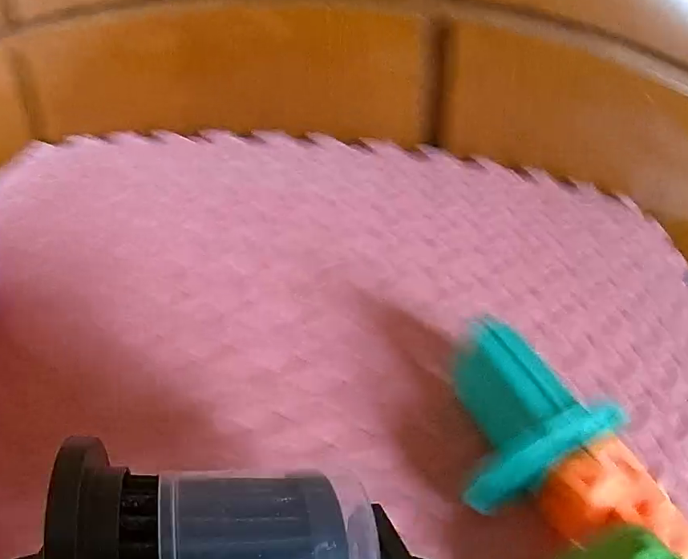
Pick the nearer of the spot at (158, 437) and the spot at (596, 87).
The spot at (158, 437).

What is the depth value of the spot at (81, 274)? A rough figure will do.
About 241 mm.

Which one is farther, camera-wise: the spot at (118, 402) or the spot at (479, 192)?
The spot at (479, 192).

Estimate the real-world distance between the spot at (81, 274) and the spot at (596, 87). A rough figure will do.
About 409 mm.

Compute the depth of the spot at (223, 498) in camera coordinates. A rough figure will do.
About 86 mm.

